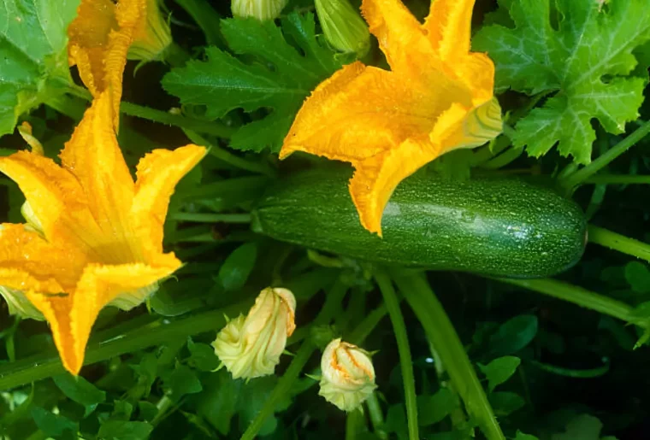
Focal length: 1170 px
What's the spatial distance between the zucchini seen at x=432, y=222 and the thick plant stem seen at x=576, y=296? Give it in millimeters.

It's about 112 millimeters.

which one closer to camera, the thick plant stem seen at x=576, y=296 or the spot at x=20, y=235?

The spot at x=20, y=235 sits closer.

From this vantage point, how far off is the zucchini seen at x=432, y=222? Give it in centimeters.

I'd estimate 71.3 centimeters.

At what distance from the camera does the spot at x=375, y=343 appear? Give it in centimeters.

82.9 centimeters, roughly.

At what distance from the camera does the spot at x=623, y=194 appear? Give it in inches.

Depth: 32.9 inches.

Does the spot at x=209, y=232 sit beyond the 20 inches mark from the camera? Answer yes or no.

Yes

